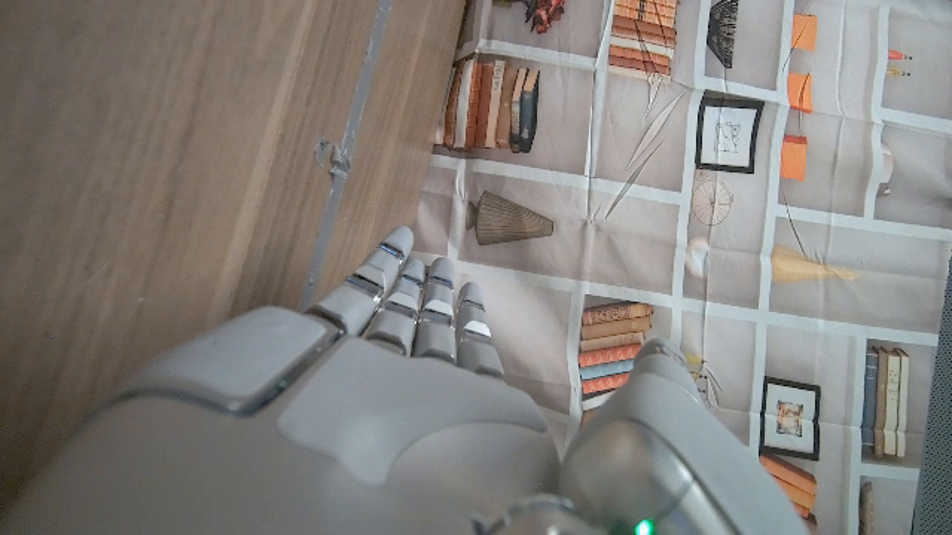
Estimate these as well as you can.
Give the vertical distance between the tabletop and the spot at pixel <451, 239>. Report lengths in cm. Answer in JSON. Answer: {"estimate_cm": 6.1}
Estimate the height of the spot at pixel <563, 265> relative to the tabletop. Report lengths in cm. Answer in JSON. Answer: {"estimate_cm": 23.9}
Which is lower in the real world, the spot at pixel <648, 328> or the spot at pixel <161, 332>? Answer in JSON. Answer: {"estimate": "spot at pixel <161, 332>"}
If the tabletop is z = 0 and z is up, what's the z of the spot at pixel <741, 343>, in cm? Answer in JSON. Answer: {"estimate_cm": 53.9}
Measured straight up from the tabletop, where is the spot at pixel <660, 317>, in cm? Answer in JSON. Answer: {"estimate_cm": 40.3}
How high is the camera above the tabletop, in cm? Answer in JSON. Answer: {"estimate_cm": 11.9}
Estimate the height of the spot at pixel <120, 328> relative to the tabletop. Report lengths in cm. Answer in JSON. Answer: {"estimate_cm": 0.0}
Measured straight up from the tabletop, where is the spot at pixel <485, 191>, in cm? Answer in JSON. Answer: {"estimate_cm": 9.6}
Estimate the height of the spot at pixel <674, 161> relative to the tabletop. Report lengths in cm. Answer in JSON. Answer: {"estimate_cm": 37.6}
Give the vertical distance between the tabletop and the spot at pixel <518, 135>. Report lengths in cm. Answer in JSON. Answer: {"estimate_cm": 12.8}
